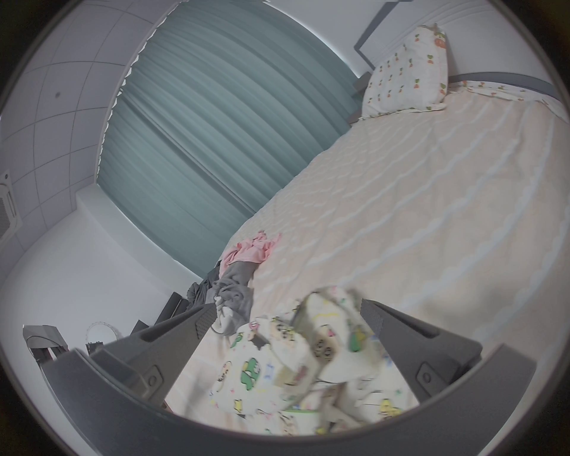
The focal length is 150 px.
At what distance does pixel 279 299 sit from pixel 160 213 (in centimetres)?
224.9

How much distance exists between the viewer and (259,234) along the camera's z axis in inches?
28.87

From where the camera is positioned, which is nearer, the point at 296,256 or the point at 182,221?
the point at 296,256

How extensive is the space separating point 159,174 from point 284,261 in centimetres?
198.9

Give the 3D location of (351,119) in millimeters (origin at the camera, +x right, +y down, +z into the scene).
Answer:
(602, -981, 1145)

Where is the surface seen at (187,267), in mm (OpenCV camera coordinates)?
(-1605, 653, 2249)

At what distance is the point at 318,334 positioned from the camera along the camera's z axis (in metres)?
0.152

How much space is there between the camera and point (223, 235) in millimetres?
1888

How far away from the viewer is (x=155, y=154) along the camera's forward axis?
1.353 m

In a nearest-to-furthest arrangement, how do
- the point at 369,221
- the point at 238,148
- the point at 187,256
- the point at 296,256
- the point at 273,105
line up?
the point at 369,221, the point at 296,256, the point at 273,105, the point at 238,148, the point at 187,256

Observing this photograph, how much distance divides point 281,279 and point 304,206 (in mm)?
315

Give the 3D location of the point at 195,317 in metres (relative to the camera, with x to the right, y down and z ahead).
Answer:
(-0.047, 0.046, 0.066)

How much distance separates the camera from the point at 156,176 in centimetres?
149.3

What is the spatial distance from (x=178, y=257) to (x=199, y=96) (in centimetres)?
221.3

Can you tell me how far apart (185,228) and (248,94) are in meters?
1.748

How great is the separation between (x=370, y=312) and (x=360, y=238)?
218 mm

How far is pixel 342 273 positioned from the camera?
0.251 meters

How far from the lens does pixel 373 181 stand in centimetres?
34.9

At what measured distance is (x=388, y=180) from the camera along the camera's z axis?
30.5cm

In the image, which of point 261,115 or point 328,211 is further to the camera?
point 261,115

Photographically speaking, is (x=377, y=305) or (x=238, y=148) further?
(x=238, y=148)

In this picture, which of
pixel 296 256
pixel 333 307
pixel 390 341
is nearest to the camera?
pixel 390 341

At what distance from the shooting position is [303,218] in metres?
0.522
